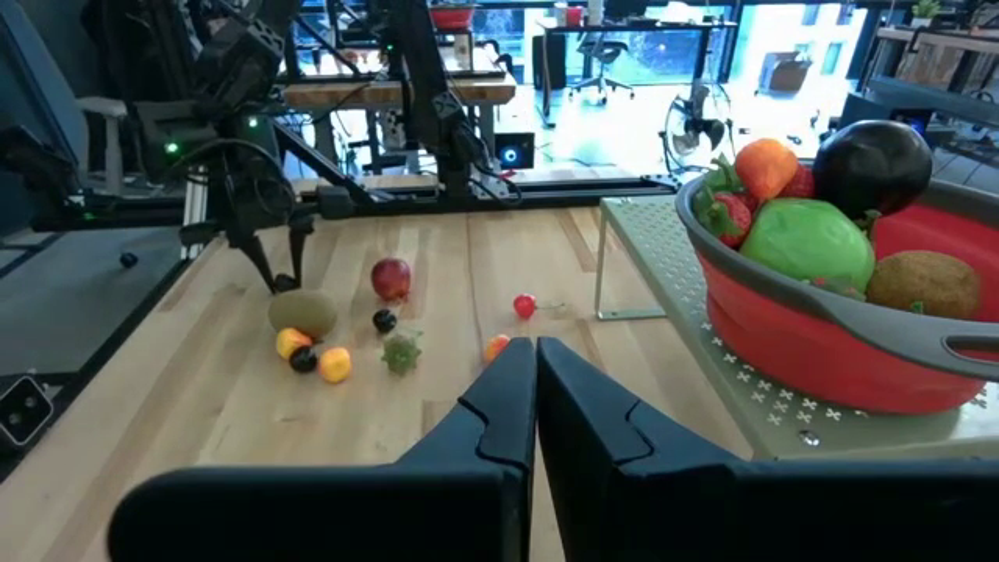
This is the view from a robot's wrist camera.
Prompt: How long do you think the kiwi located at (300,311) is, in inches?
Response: about 2.7 in

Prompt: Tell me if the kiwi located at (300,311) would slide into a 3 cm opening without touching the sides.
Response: nope

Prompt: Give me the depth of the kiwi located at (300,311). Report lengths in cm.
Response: about 51.0 cm

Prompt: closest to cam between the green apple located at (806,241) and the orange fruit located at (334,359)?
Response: the green apple

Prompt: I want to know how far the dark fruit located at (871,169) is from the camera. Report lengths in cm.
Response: about 27.0 cm

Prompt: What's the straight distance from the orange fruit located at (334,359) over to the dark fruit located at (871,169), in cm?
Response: about 42.4 cm

